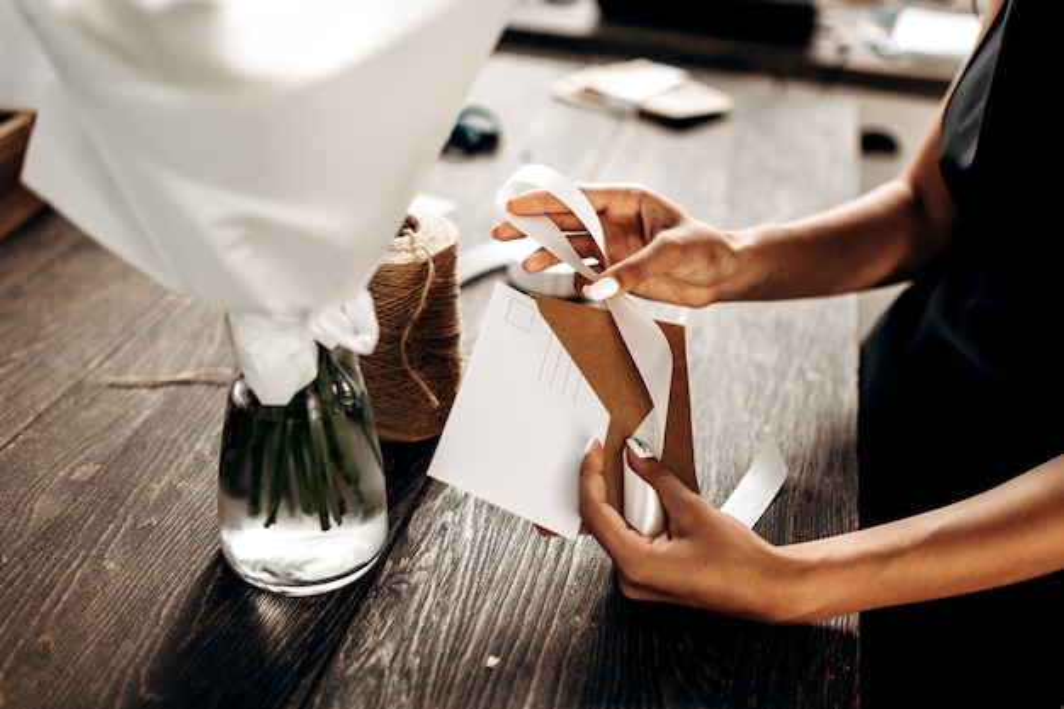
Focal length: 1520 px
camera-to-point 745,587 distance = 104.1 centimeters
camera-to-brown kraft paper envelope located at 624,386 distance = 111.6 centimeters
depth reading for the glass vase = 100.4 centimeters
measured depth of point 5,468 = 116.1 centimeters
